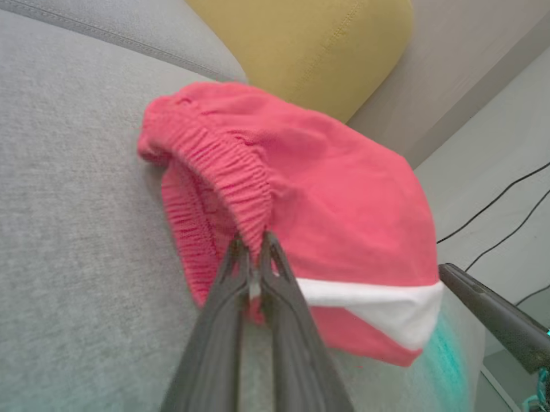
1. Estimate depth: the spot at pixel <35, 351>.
Roughly 7.0 cm from the viewpoint.
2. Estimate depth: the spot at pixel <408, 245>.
Roughly 13.3 cm from the viewpoint.
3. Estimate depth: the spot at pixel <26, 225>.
Roughly 8.9 cm from the viewpoint.
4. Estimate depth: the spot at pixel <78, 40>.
Roughly 21.3 cm from the viewpoint.
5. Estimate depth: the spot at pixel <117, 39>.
Roughly 39.7 cm from the viewpoint.
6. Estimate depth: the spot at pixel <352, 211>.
Roughly 13.0 cm from the viewpoint.
